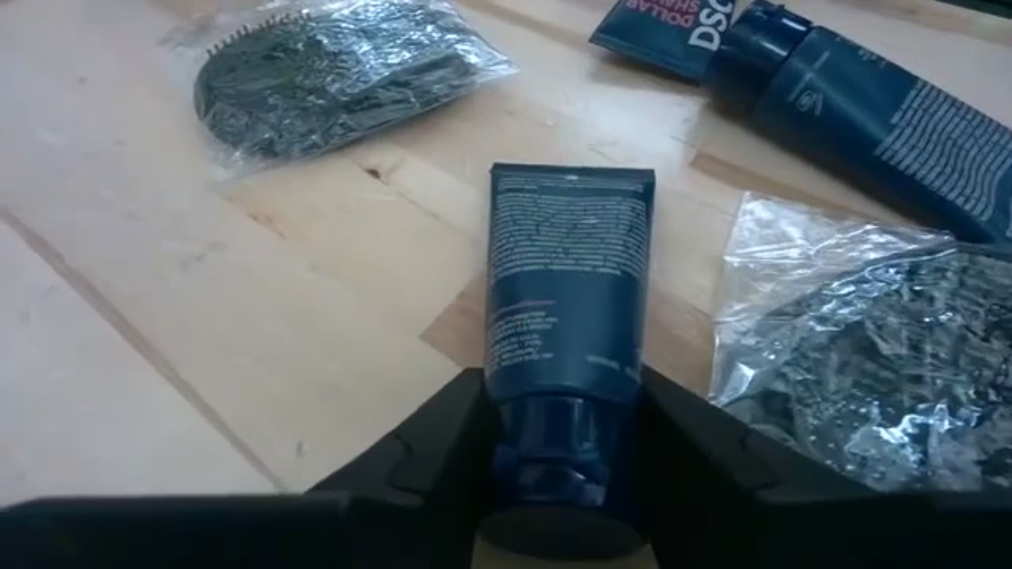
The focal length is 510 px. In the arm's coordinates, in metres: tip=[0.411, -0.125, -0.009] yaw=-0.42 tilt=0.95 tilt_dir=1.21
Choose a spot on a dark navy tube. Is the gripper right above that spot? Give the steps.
Dark navy tube: at (563, 301)
Where the gripper would land: (556, 378)
Error right in the image ≈ 0.001 m
Error up in the image ≈ 0.007 m
Image right, in the arm's axes = (cos(yaw), sin(yaw)) = (cos(-0.42), sin(-0.42)) = (0.913, -0.408)
Image up, in the arm's axes = (-sin(yaw), cos(yaw)) = (0.408, 0.913)
Move = error right × image right + error up × image up = 0.001 × (0.913, -0.408) + 0.007 × (0.408, 0.913) = (0.004, 0.006) m
Goal = tip + move = (0.411, -0.125) + (0.004, 0.006) = (0.415, -0.119) m
Distance to move = √(0.004² + 0.006²) = 0.007 m
Lined up (within 0.02 m)? 0.007 < 0.02, so yes
